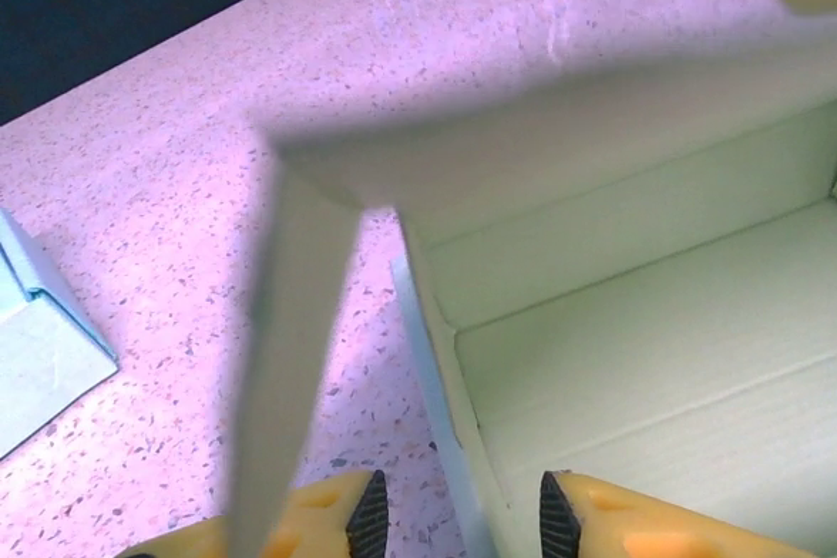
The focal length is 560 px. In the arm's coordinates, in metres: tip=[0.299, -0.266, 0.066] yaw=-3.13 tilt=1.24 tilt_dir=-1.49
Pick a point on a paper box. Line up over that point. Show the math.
Paper box: pixel (54, 355)
Where the gripper would land: (477, 532)
Offset right in the image: about -0.155 m
Offset up in the image: about 0.080 m
Image right, in the arm's axes = (cos(yaw), sin(yaw)) = (cos(-3.13), sin(-3.13)) = (-1.000, -0.012)
Image up, in the arm's axes = (-sin(yaw), cos(yaw)) = (0.012, -1.000)
Move = offset right * image right + offset up * image up = -0.155 * (-1.000, -0.012) + 0.080 * (0.012, -1.000) = (0.156, -0.078) m
New position = tip + move = (0.299, -0.266) + (0.156, -0.078) = (0.455, -0.344) m
Distance to move = sqrt(0.156^2 + (-0.078)^2) = 0.174 m
Already lined up (within 0.02 m)? 0.174 >= 0.02, so no
